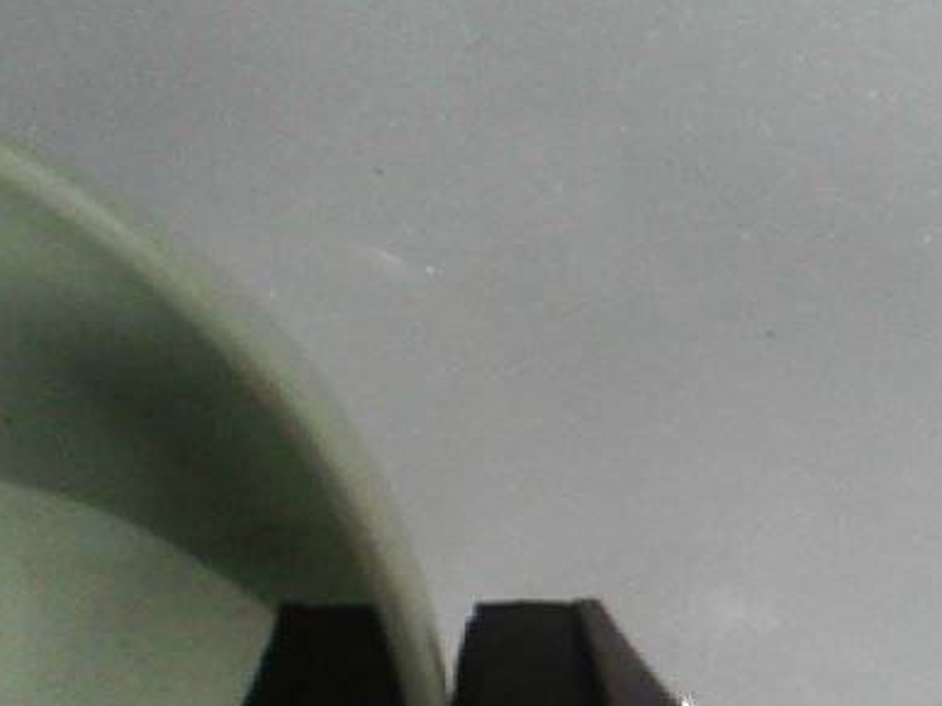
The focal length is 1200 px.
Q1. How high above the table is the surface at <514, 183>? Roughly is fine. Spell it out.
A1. zero centimetres

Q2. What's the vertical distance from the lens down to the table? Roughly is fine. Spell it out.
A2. twenty centimetres

